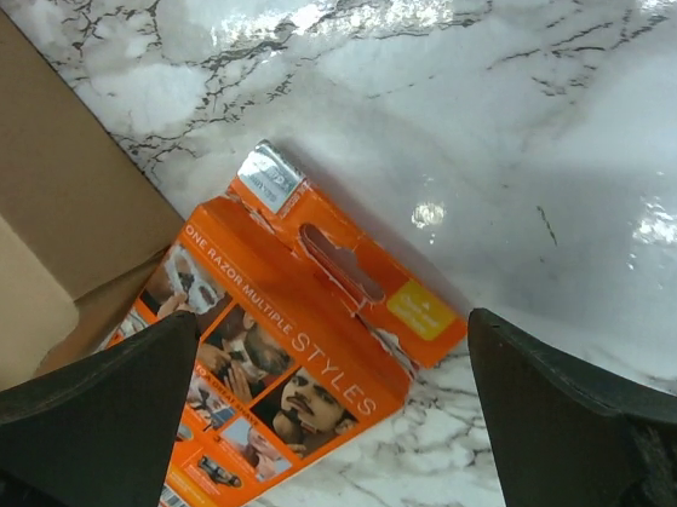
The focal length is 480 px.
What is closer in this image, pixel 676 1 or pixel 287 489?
pixel 676 1

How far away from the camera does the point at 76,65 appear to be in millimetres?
192

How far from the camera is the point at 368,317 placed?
0.547 ft

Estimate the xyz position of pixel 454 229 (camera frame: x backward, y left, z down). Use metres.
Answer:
(-0.154, -0.038, -0.008)

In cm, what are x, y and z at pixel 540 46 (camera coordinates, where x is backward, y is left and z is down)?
(-12.4, -5.4, -5.5)

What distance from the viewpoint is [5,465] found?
0.07 metres

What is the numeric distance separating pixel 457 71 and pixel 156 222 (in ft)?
0.42

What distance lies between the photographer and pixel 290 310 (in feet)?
0.54

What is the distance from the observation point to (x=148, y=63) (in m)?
0.18

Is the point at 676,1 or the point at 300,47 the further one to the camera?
the point at 300,47

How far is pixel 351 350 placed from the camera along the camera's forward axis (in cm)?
16.2

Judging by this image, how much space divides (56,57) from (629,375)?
0.802 feet

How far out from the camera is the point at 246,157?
176 mm

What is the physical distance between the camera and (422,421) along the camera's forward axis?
19.2 cm

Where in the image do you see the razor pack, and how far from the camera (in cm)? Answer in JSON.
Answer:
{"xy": [286, 363], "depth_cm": 17.3}

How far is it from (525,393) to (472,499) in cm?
12.4

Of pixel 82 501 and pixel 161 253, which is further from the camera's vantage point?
pixel 161 253

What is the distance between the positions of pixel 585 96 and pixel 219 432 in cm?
18.7
